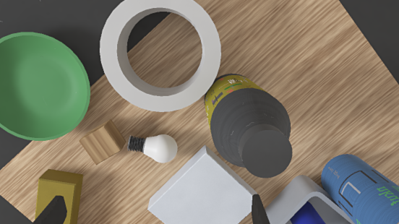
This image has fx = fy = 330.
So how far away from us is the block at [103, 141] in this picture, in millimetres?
324 millimetres.
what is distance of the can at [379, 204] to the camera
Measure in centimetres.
27 centimetres.
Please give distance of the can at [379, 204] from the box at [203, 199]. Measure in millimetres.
165 millimetres.
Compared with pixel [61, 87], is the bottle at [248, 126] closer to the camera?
Yes.
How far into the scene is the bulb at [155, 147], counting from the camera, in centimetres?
33 centimetres.
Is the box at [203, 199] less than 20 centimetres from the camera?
No.
